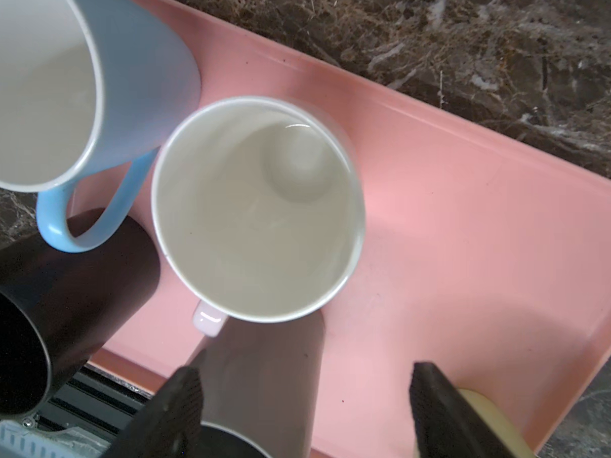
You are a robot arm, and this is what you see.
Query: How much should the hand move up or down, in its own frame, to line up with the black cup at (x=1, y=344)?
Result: down: 8.4 centimetres
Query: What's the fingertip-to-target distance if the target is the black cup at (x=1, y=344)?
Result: ~21.8 centimetres
